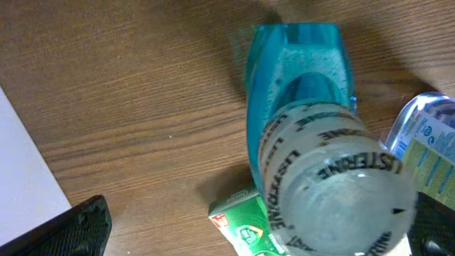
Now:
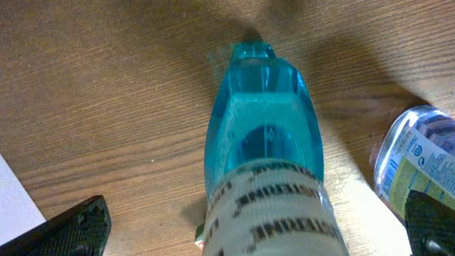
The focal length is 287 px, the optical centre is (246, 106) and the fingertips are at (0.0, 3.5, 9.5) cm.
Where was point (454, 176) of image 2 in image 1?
out of view
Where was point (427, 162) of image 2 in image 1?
[436, 141]
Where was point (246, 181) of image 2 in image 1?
[301, 111]
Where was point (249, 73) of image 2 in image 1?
[295, 29]
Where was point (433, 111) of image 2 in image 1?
[441, 96]
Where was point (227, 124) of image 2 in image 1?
[276, 70]
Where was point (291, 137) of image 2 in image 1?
[331, 85]
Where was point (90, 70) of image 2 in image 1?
[115, 45]
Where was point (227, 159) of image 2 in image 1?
[274, 103]
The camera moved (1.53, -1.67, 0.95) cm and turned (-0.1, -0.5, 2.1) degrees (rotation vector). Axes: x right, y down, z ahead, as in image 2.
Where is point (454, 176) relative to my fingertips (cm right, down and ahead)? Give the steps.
Match in image 1: out of view, so can't triangulate
Estimated depth: about 15.0 cm
Right of the camera = (x - centre x) * depth / focal length = (454 - 246) * 15.0 / 287 = 10.9 cm
Down from the camera = (y - centre y) * depth / focal length = (176 - 106) * 15.0 / 287 = 3.7 cm
Offset = (right, down, depth) - fingertips = (10.9, 3.7, 15.0) - (0.0, 3.5, 9.5) = (10.9, 0.2, 5.5) cm
Is that point where the fingertips would close? no
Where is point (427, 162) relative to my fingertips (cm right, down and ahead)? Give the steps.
Match in image 1: (436, 141)
Lens distortion: small
With the camera's turn undone = (436, 141) rotated by (0.1, 0.5, -2.1) degrees = (441, 134)
Parallax in y = 134 - 162 = -28 px
Pixels from centre = 134 - 106 = 28 px
Depth = (focal length * move down - pixels from centre * move ahead) / parallax = (287 * (-1.67) - 28 * 0.95) / (-28) = (-479.29 - 26.6) / (-28) = -505.89 / (-28) = 18.1 cm
Right of the camera = (x - centre x) * depth / focal length = (427 - 246) * 18.1 / 287 = 11.4 cm
Down from the camera = (y - centre y) * depth / focal length = (162 - 106) * 18.1 / 287 = 3.5 cm
Offset = (right, down, depth) - fingertips = (11.4, 3.5, 18.1) - (0.0, 3.5, 9.5) = (11.4, 0.0, 8.6) cm
Is that point where the fingertips would close? no
